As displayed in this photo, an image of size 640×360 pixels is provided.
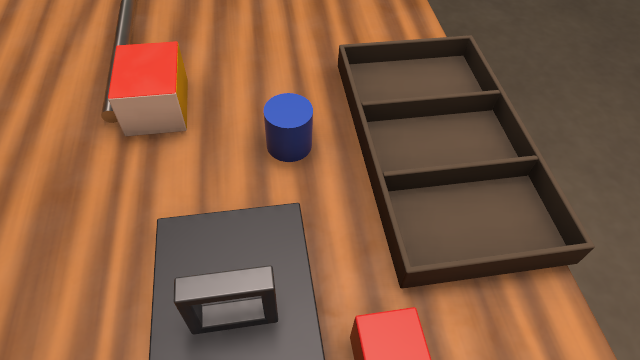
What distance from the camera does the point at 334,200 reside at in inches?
18.95

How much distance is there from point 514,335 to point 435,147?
0.21 m

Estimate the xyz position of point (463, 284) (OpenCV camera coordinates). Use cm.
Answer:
(13.5, 9.8, 42.9)

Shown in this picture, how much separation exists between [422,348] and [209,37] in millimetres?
497

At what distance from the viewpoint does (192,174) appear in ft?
1.62

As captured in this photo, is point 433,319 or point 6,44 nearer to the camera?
point 433,319

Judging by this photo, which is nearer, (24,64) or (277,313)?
(277,313)

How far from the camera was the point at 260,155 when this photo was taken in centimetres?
51.4

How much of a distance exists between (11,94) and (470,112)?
1.840 ft

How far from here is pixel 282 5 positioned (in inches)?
27.23

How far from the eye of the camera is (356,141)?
53.2cm

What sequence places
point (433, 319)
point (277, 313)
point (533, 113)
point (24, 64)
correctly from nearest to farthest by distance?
1. point (277, 313)
2. point (433, 319)
3. point (24, 64)
4. point (533, 113)

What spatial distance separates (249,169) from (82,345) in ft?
0.74

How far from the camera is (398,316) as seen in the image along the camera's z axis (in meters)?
0.36

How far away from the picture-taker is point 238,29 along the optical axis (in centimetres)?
65.2

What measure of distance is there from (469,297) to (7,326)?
0.41 metres

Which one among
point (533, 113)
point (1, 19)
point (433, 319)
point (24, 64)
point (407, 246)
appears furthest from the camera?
point (533, 113)

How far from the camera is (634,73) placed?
78.40 inches

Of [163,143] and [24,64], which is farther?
[24,64]

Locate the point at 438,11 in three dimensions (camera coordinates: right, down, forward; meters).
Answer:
(0.575, -0.818, 2.222)

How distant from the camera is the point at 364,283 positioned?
0.43 metres

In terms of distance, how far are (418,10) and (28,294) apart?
2.025 feet

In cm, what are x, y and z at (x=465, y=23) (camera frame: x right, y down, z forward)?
(69.0, -74.2, 217.0)
